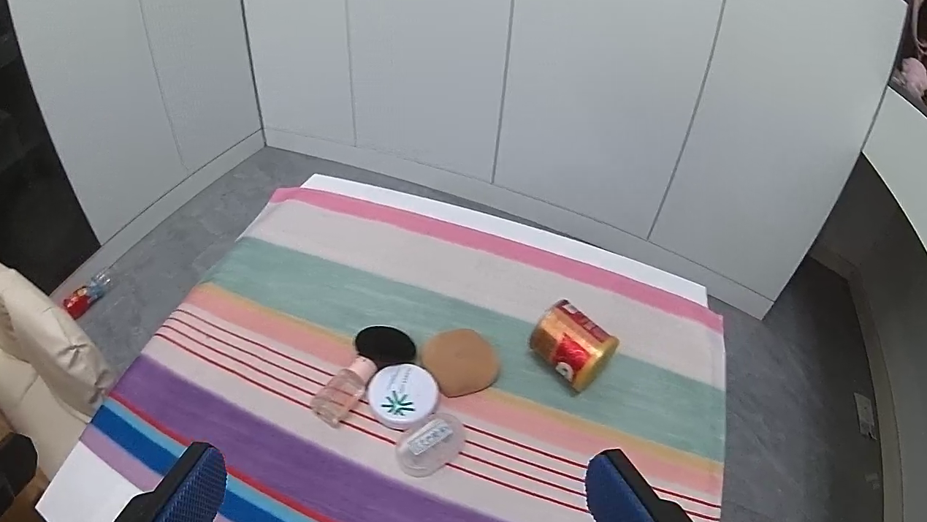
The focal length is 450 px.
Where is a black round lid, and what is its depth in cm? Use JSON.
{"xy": [383, 342], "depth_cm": 40.0}
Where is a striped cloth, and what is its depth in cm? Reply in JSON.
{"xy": [327, 497], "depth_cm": 32.3}
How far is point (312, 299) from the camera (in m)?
0.45
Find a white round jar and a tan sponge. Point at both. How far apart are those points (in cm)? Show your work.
White round jar: pixel (403, 398), depth ≈ 36.2 cm
Tan sponge: pixel (462, 362), depth ≈ 38.6 cm
Offset across the image ≈ 5.8 cm
Depth offset = 38.6 - 36.2 = 2.4 cm
Total distance = √(offset across the image² + depth offset²) = √(5.8² + 2.4²) = 6.3 cm
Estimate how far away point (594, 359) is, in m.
0.34
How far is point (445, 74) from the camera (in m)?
1.06
